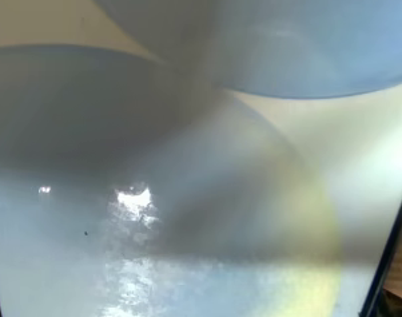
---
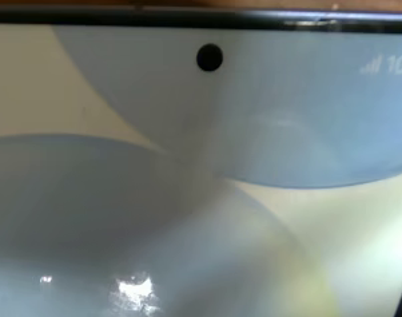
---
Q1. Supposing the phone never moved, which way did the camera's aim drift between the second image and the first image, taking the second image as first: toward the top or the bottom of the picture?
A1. the bottom

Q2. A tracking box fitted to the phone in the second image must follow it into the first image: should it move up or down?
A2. up

